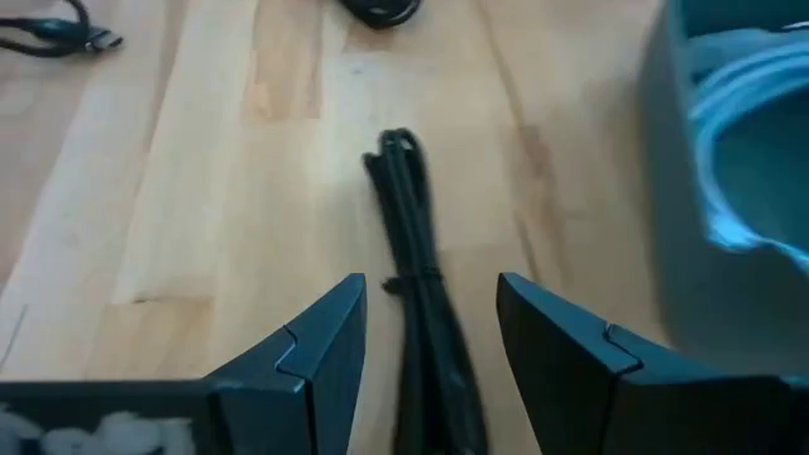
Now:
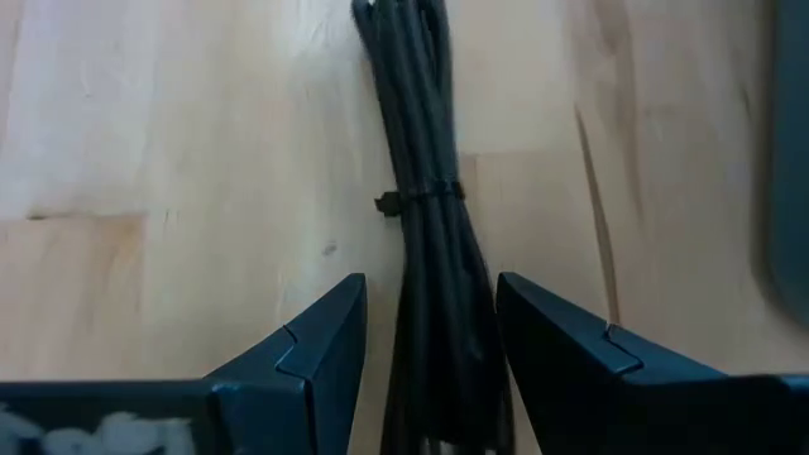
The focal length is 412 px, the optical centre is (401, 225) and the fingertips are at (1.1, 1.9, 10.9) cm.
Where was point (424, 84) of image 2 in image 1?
[411, 202]
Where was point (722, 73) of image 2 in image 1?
[618, 185]
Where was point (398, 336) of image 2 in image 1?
[400, 381]
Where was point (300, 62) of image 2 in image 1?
[323, 191]
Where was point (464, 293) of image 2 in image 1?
[446, 340]
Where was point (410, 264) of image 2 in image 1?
[405, 327]
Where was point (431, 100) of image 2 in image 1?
[416, 212]
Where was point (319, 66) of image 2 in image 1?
[337, 193]
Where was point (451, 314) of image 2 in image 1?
[437, 354]
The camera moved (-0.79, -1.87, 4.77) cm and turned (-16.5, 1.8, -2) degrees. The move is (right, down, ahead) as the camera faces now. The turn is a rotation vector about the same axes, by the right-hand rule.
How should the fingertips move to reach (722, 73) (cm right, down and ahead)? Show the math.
Same point in image 1: (618, 185)
Lens distortion: small
With the camera's turn undone = (618, 185) rotated by (16.5, -1.8, 2) degrees = (620, 68)
Disparity in x = 620 − 722 = -102 px
Pixels from centre = 620 − 401 = 219 px
Depth = (focal length × move right − pixels from centre × move ahead) ÷ disparity = (412 × (-0.79) − 219 × 4.77) ÷ (-102) = (-325.48 − 1044.63) ÷ (-102) = -1370.11 ÷ (-102) = 13.4 cm
Right of the camera ≈ 10.6 cm
Down from the camera ≈ -5.0 cm
Offset = (right, down, depth) − fingertips = (10.6, -5.0, 13.4) − (1.1, 1.9, 10.9) = (9.5, -6.9, 2.5) cm
Is that point where the fingertips would close? no
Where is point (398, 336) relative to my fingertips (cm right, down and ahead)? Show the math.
Same point in image 1: (400, 381)
Lens distortion: small
With the camera's turn undone = (400, 381) rotated by (16.5, -1.8, 2) degrees = (384, 255)
Disparity in y = 255 − 336 = -81 px
Pixels from centre = 255 − 225 = 30 px
Depth = (focal length × move down − pixels from centre × move ahead) ÷ disparity = (412 × (-1.87) − 30 × 4.77) ÷ (-81) = (-770.44 − 143.1) ÷ (-81) = -913.54 ÷ (-81) = 11.3 cm
Right of the camera = (x − centre x) × depth ÷ focal length = (398 − 401) × 11.3 ÷ 412 = -0.1 cm
Down from the camera = (y − centre y) × depth ÷ focal length = (336 − 225) × 11.3 ÷ 412 = 3.0 cm
Offset = (right, down, depth) − fingertips = (-0.1, 3.0, 11.3) − (1.1, 1.9, 10.9) = (-1.2, 1.1, 0.4) cm
Is that point where the fingertips would close? maybe
